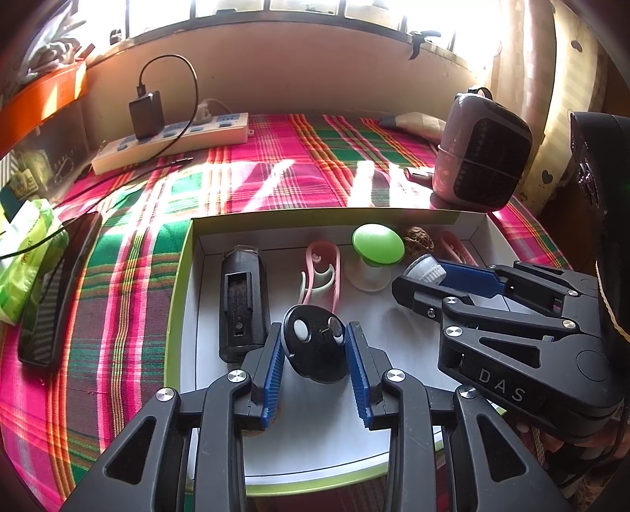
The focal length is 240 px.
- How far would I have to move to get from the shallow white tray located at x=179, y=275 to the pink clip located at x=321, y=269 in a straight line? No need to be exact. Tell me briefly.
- Straight line: 0.08 metres.
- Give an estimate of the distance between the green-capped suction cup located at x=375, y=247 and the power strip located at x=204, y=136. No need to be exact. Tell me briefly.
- Roughly 0.27 metres.
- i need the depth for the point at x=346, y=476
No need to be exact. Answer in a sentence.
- The point at x=346, y=476 sits about 0.07 metres away.
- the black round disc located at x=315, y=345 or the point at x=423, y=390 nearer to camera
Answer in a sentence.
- That's the point at x=423, y=390.
